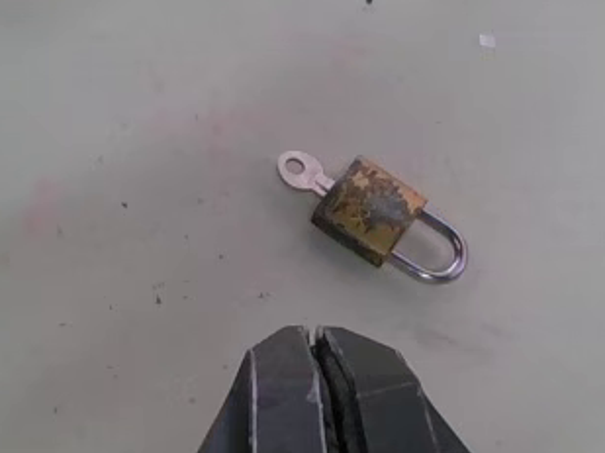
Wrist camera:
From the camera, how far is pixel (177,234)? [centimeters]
19.4cm
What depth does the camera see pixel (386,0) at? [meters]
0.259m
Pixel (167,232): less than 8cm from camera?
no
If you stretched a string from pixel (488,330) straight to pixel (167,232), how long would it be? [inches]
3.5in
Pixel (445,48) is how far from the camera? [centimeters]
25.4cm
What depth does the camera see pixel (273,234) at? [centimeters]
20.2cm
